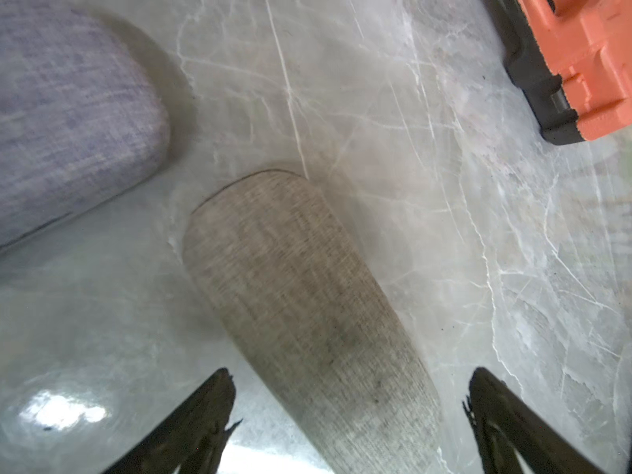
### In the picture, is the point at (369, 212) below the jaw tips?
No.

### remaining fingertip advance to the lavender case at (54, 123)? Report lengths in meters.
0.018 meters.

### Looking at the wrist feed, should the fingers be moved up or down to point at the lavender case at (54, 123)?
Up.

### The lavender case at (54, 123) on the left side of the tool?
Yes.

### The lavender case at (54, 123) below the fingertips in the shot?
No.

